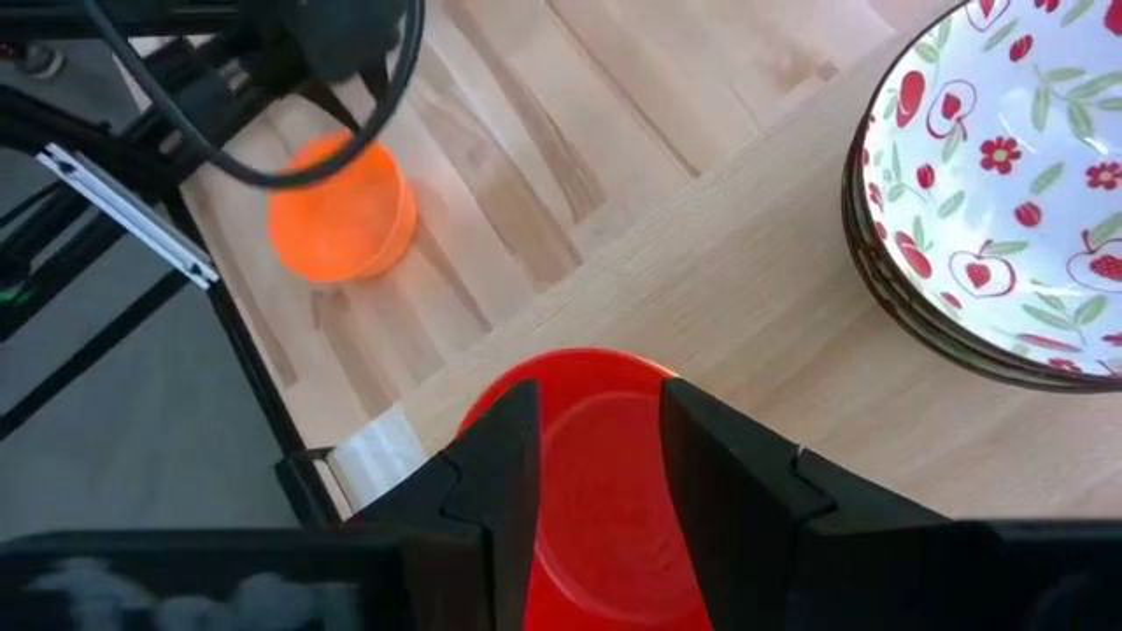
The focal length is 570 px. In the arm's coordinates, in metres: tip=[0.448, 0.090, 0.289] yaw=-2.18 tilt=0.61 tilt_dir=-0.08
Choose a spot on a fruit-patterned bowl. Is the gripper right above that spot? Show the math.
Fruit-patterned bowl: pixel (991, 146)
Going straight down, the gripper lands at: (717, 406)
Offset right in the picture ≈ 0.108 m
Offset up in the picture ≈ 0.091 m
Picture right, in the arm's axes = (cos(yaw), sin(yaw)) = (cos(-2.18), sin(-2.18)) = (-0.572, -0.820)
Picture up, in the arm's axes = (-sin(yaw), cos(yaw)) = (0.820, -0.572)
Move = offset right × picture right + offset up × picture up = 0.108 × (-0.572, -0.820) + 0.091 × (0.820, -0.572) = (0.013, -0.141) m
New position = tip + move = (0.448, 0.090) + (0.013, -0.141) = (0.461, -0.051) m
Distance to move = √(0.013² + (-0.141)²) = 0.142 m
Lined up (within 0.02 m)? 0.142 ≥ 0.02, so no
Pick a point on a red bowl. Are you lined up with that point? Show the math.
Red bowl: pixel (614, 584)
Going straight down, the gripper lands at: (717, 406)
Offset right in the picture ≈ -0.030 m
Offset up in the picture ≈ -0.069 m
Picture right, in the arm's axes = (cos(yaw), sin(yaw)) = (cos(-2.18), sin(-2.18)) = (-0.572, -0.820)
Picture up, in the arm's axes = (-sin(yaw), cos(yaw)) = (0.820, -0.572)
Move = offset right × picture right + offset up × picture up = -0.030 × (-0.572, -0.820) + (-0.069) × (0.820, -0.572) = (-0.039, 0.064) m
New position = tip + move = (0.448, 0.090) + (-0.039, 0.064) = (0.409, 0.154) m
Distance to move = √((-0.039)² + 0.064²) = 0.075 m
Lined up (within 0.02 m)? 0.075 ≥ 0.02, so no
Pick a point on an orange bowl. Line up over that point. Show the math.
Orange bowl: pixel (344, 219)
Going straight down, the gripper lands at: (717, 406)
Offset right in the picture ≈ -0.289 m
Offset up in the picture ≈ 0.150 m
Picture right, in the arm's axes = (cos(yaw), sin(yaw)) = (cos(-2.18), sin(-2.18)) = (-0.572, -0.820)
Picture up, in the arm's axes = (-sin(yaw), cos(yaw)) = (0.820, -0.572)
Move = offset right × picture right + offset up × picture up = -0.289 × (-0.572, -0.820) + 0.150 × (0.820, -0.572) = (0.288, 0.151) m
New position = tip + move = (0.448, 0.090) + (0.288, 0.151) = (0.736, 0.241) m
Distance to move = √(0.288² + 0.151²) = 0.325 m
Lined up before the move (within 0.02 m)? 0.325 ≥ 0.02, so no
